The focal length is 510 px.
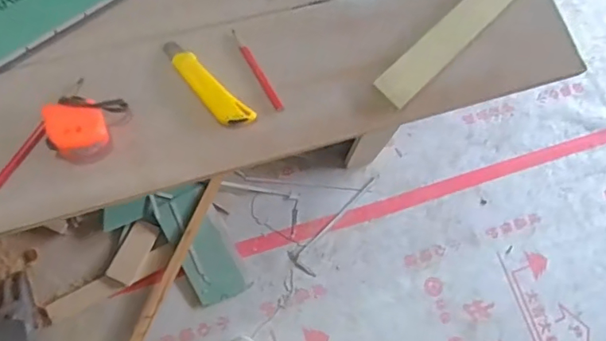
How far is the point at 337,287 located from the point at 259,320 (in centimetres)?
22.4

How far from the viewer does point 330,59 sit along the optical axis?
0.70 m

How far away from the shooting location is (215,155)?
0.65 meters

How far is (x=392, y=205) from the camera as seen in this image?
1.42m

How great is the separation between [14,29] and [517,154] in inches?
52.80

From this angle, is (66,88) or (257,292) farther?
(257,292)

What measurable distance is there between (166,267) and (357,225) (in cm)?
51.9

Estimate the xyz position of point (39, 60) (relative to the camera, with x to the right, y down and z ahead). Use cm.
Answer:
(-32.7, -13.5, 63.1)

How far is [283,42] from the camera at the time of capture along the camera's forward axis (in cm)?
69.8

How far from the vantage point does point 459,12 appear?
2.379ft

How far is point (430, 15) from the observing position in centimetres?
72.7

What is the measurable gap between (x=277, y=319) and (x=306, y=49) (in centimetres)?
84.0

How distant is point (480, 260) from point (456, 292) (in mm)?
116

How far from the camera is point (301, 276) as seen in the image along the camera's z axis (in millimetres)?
1362

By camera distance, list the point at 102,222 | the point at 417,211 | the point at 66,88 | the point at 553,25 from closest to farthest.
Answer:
the point at 66,88 < the point at 553,25 < the point at 102,222 < the point at 417,211

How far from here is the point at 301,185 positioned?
4.609 feet

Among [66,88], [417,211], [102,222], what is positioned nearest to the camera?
[66,88]

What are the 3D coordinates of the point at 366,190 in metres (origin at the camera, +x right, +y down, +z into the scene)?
(0.176, 0.057, 1.424)

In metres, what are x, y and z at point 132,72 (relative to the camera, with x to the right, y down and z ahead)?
(-0.216, -0.124, 0.646)

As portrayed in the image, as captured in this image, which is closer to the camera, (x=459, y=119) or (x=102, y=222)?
(x=102, y=222)

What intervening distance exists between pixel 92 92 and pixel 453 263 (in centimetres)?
109.7

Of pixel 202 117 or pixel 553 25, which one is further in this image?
pixel 553 25

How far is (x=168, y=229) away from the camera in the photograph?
1306 millimetres
